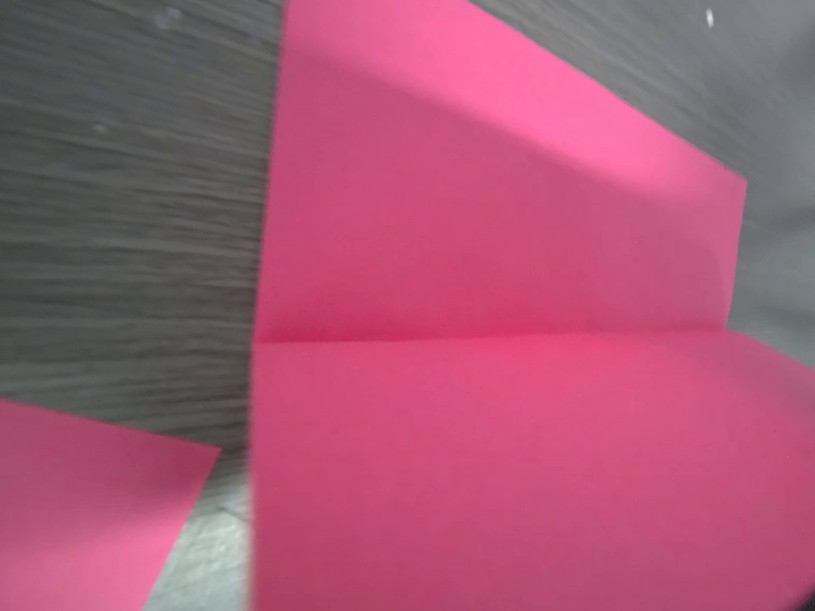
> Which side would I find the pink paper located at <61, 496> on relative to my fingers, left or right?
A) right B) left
B
